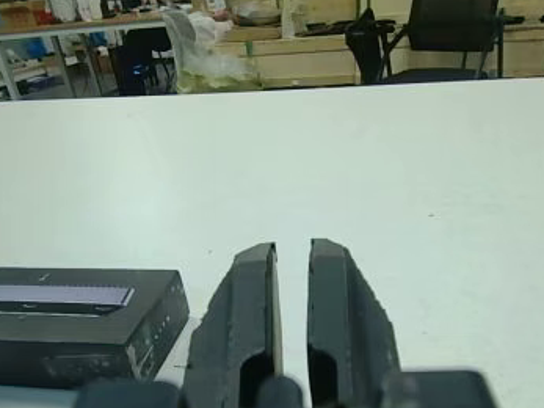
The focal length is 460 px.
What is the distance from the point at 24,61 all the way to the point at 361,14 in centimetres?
274.2

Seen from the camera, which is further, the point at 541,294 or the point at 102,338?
the point at 541,294

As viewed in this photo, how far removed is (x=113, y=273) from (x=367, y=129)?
0.327 metres

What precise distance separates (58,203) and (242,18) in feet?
8.499

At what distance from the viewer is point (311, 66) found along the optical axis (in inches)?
105.88

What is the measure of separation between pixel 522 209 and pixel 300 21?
8.532ft

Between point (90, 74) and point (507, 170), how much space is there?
3941 mm

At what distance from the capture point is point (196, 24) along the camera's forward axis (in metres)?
2.493

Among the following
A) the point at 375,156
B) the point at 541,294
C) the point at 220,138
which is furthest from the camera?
the point at 220,138

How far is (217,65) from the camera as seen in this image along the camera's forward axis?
2.572m

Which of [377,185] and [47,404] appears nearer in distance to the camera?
[47,404]

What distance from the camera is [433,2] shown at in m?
2.214

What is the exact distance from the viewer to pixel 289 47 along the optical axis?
2689 mm

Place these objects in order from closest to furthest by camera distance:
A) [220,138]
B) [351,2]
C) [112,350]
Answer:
[112,350]
[220,138]
[351,2]

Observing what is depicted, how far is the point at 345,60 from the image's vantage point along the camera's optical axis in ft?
8.612

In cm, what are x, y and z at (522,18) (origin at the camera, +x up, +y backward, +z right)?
(87.7, -230.4, 119.5)

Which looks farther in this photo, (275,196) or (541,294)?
(275,196)

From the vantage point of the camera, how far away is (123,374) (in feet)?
0.583

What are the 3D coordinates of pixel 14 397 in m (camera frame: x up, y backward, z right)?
(-0.080, -0.187, -0.106)

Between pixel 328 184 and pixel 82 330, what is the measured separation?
22.2 cm

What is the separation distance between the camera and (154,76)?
363.9 centimetres

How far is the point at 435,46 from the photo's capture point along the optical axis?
7.323 feet

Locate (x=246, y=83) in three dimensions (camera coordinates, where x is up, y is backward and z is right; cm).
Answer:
(64.3, -266.5, -13.3)
